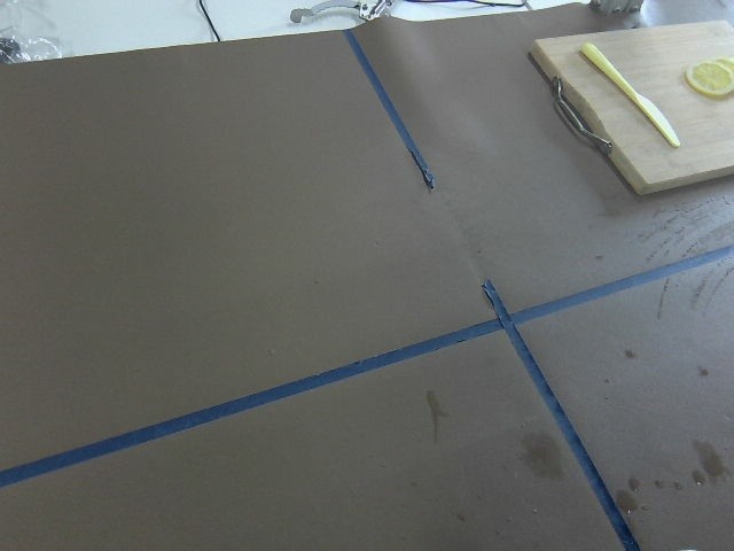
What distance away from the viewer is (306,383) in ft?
1.311

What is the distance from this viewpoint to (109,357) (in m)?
0.388

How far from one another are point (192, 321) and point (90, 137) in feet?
0.709

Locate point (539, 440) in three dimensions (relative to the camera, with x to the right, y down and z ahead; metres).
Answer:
(0.130, 0.122, 0.404)

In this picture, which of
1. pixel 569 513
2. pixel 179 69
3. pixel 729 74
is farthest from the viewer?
pixel 729 74

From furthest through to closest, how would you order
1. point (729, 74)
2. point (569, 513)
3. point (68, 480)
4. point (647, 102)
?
point (729, 74) → point (647, 102) → point (569, 513) → point (68, 480)

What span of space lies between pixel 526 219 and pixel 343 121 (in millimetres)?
210

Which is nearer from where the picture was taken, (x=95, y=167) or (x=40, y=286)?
(x=40, y=286)

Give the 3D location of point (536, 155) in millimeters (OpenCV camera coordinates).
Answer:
(179, -130, 566)

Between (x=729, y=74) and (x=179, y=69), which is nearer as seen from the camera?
(x=179, y=69)

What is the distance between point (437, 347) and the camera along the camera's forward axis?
43.2 centimetres

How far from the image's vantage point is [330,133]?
538mm

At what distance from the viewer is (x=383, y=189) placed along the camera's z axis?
510 millimetres

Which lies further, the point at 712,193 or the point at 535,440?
the point at 712,193

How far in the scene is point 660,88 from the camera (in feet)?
2.075

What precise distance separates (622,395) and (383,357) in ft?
0.650

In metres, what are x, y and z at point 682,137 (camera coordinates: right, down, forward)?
(0.351, -0.157, 0.592)

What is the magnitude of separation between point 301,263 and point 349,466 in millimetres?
171

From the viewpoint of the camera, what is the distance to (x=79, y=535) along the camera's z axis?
1.078ft

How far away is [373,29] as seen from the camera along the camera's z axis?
2.062ft

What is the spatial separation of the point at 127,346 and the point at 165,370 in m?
0.035

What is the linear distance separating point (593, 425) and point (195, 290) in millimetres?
331

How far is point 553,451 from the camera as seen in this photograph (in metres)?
0.401
